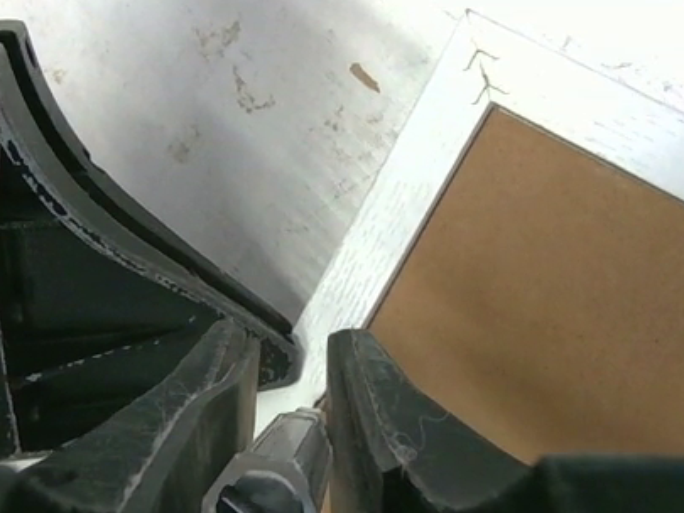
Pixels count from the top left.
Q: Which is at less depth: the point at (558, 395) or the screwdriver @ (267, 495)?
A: the screwdriver @ (267, 495)
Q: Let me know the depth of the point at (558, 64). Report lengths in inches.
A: 8.1 in
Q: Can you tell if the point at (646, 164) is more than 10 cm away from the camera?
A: yes
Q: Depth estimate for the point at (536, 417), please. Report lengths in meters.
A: 0.198 m
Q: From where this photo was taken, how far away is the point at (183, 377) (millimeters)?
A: 107 mm
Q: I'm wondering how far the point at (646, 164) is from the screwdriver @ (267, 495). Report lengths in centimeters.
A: 14.4 cm
